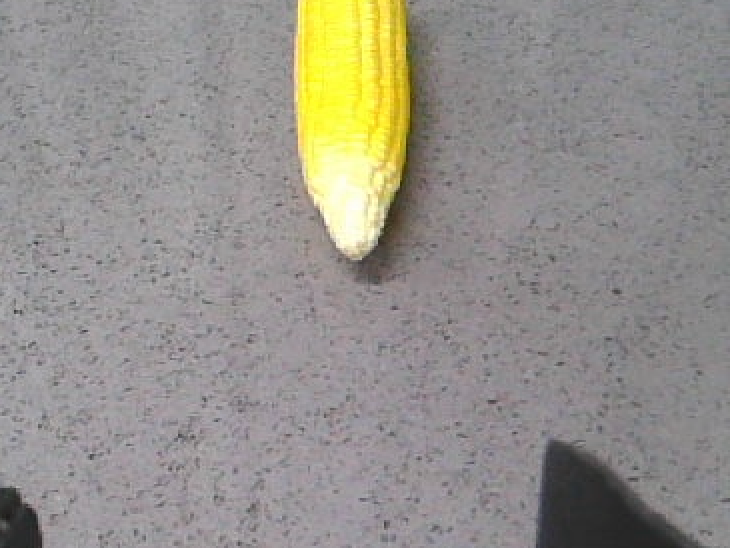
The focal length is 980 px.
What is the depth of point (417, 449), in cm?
32.1
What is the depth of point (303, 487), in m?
0.312
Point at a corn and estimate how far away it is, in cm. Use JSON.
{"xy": [351, 27], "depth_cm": 41.1}
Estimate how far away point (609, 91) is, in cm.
45.2
